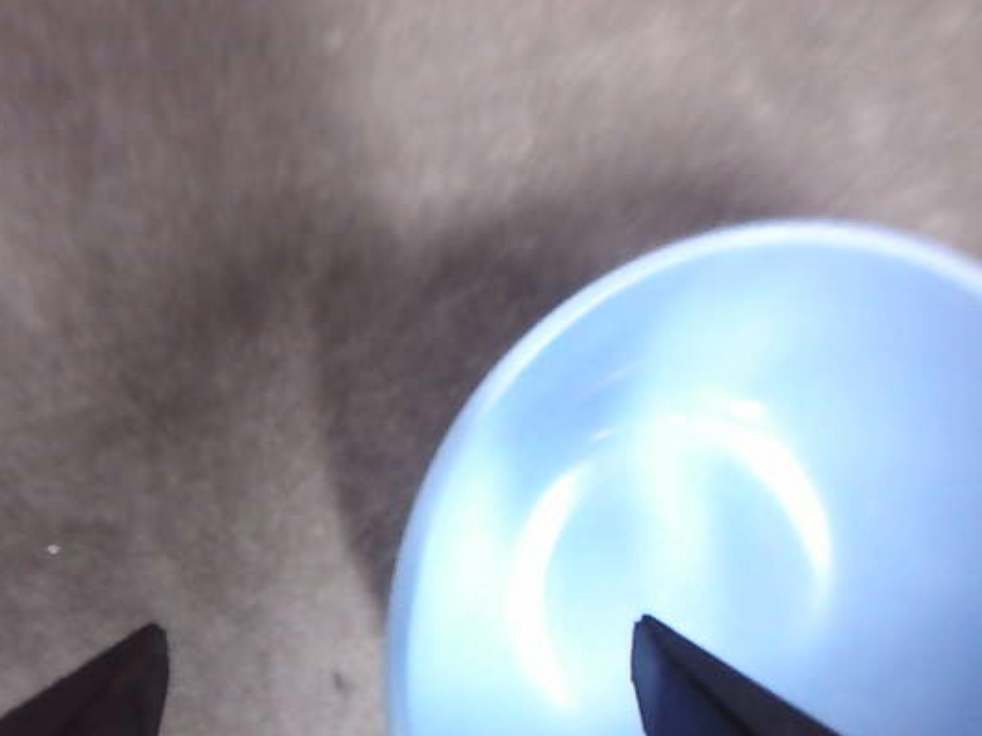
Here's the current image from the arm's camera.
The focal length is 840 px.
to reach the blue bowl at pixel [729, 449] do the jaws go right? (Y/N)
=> Y
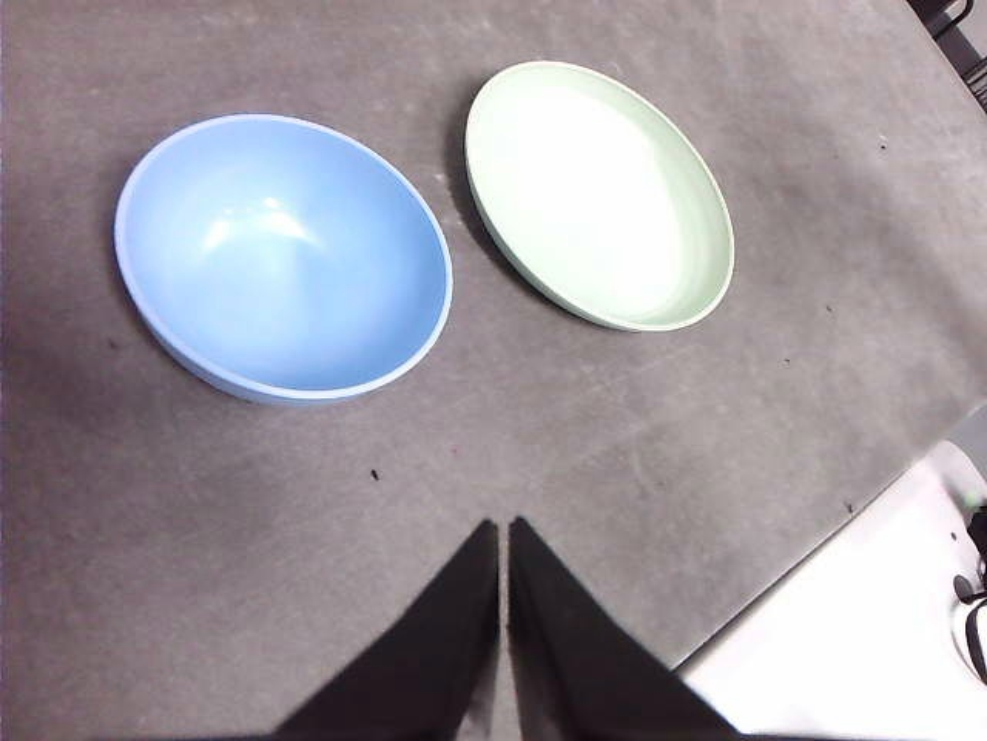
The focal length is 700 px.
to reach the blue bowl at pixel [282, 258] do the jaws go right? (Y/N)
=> N
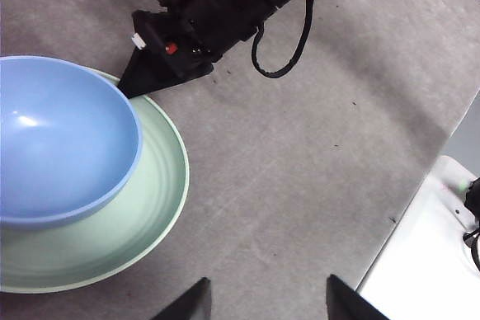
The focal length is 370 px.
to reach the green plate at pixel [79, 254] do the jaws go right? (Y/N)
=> N
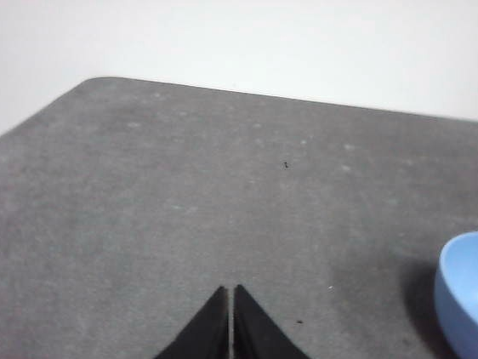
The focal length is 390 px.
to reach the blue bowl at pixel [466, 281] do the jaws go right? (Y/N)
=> Y
